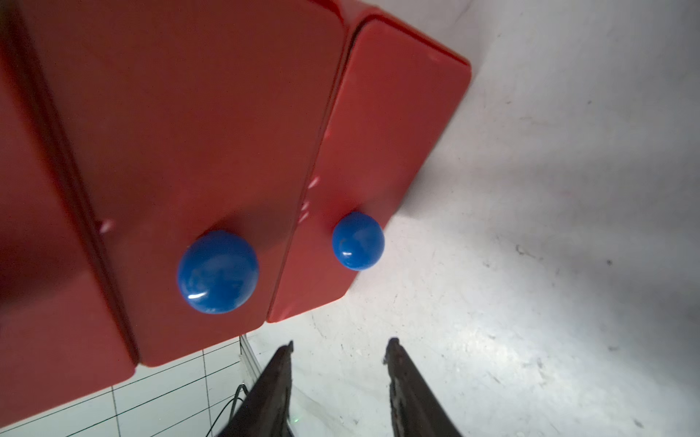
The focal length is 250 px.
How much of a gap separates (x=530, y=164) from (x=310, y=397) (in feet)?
1.157

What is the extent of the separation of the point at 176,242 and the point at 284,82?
0.229 ft

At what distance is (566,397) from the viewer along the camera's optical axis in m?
0.103

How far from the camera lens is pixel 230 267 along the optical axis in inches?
3.75

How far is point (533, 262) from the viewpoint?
0.108 meters

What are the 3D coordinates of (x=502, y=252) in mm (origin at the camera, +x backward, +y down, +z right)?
(-118, 15, 78)

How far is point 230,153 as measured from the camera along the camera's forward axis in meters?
0.084

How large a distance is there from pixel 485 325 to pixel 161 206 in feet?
0.507

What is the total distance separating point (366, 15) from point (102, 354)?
0.557 ft

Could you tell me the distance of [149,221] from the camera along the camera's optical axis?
8.5cm

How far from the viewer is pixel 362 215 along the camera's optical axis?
0.141 m

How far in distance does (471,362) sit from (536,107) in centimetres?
12.3

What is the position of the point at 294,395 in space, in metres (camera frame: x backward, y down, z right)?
(-0.075, 0.051, -0.014)

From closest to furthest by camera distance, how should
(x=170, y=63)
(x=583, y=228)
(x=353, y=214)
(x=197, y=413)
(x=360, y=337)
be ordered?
(x=170, y=63) → (x=583, y=228) → (x=353, y=214) → (x=360, y=337) → (x=197, y=413)

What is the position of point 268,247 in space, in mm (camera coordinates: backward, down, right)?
(-125, 14, -37)

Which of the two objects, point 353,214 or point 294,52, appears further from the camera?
point 353,214

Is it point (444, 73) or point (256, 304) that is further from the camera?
point (256, 304)

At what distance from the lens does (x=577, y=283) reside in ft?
0.318

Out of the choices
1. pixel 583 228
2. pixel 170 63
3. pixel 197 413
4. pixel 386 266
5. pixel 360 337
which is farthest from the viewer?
pixel 197 413

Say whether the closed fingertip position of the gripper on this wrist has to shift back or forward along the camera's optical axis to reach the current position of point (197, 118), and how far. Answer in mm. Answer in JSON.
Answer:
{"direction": "back", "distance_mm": 23}

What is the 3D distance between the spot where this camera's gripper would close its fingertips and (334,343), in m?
0.183

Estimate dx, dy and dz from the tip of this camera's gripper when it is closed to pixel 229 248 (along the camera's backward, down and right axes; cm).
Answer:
(-0.3, -3.9, -4.5)

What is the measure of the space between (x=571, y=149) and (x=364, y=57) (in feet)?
0.282

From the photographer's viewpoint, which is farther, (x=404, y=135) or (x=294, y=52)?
(x=404, y=135)

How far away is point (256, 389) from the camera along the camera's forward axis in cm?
6.9

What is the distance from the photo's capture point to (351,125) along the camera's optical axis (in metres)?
0.101

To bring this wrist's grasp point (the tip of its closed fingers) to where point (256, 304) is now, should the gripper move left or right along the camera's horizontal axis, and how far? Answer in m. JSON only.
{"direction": "left", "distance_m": 0.055}
